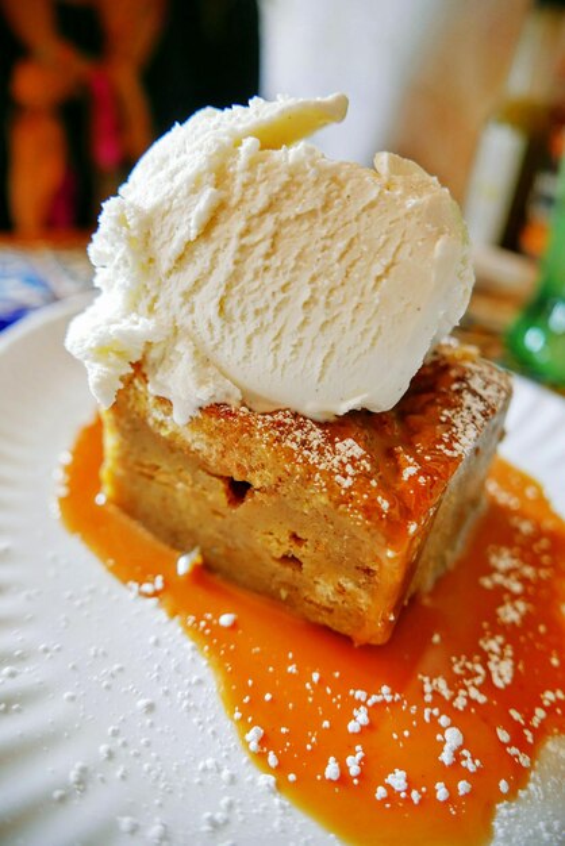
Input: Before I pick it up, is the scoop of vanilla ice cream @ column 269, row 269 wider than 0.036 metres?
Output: Yes
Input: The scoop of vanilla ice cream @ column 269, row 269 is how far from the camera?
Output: Approximately 7 inches
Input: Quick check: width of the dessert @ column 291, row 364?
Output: Approximately 3 inches
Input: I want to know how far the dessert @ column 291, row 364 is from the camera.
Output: Approximately 7 inches
